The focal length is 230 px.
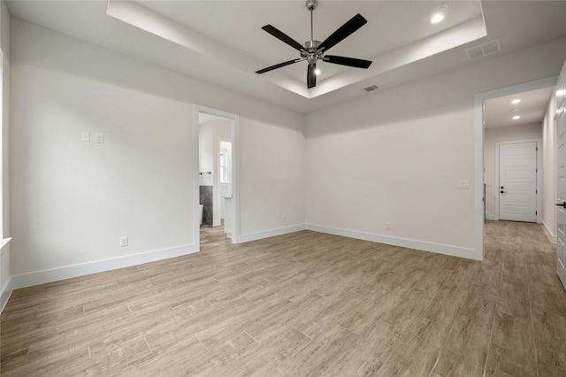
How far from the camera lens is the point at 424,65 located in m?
3.50

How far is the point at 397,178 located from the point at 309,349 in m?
3.60

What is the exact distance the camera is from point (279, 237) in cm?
500

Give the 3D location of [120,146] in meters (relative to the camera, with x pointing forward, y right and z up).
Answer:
(3.15, -2.23, 0.58)

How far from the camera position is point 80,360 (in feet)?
4.91

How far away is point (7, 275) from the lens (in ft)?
7.78

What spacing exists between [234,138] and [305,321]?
11.5ft

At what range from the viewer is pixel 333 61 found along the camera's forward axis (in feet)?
9.12

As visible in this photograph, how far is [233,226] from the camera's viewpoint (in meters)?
4.52

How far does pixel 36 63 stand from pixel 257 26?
8.60 feet

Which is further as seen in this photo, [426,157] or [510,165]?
[510,165]

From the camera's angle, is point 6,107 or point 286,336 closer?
point 286,336

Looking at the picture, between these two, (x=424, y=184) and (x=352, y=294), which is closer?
(x=352, y=294)

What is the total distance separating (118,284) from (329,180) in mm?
4302

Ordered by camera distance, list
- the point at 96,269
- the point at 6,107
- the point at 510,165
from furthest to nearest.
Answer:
the point at 510,165
the point at 96,269
the point at 6,107

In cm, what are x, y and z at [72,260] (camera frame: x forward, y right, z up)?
(282, -259, -89)

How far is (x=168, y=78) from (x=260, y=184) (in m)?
2.48

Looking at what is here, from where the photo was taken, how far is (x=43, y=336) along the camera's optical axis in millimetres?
1719

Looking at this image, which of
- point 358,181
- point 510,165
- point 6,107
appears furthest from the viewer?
point 510,165

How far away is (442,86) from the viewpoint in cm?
378

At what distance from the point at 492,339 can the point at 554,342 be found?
1.37 ft

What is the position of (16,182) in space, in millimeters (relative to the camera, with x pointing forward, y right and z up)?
(2521, -2929, 63)

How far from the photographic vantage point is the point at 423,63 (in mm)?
3420
